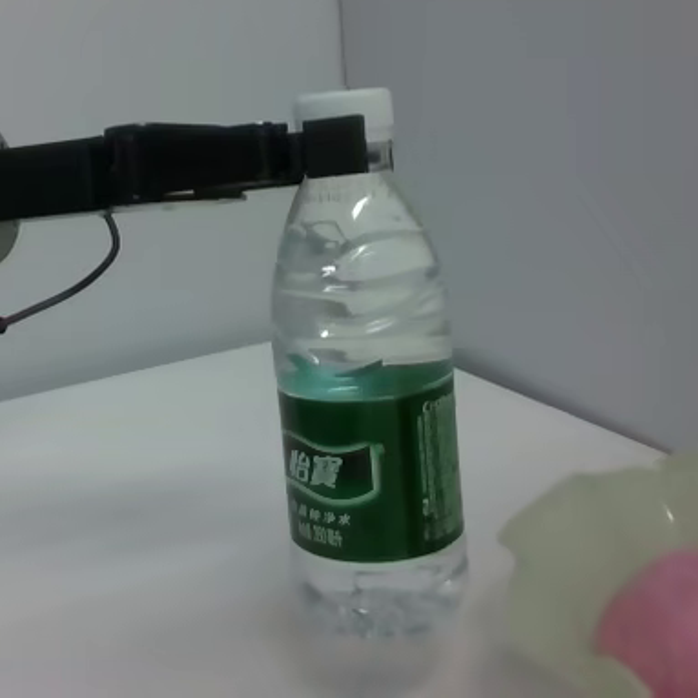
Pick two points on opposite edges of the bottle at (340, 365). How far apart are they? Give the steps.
Real size: about 5.7 cm
Opposite edges: (277, 370), (451, 358)
Size in the image = sqrt((451 - 277)^2 + (370 - 358)^2) = 174 px
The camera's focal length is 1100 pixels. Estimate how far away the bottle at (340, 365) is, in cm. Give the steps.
Distance = focal length * real size / size in the image = 1100 * 5.7 / 174 = 36.0 cm
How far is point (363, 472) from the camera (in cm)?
35.1
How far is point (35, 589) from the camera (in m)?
0.503
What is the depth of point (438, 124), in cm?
75.3
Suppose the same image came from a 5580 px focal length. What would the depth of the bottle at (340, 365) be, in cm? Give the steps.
Distance = focal length * real size / size in the image = 5580 * 5.7 / 174 = 182.8 cm
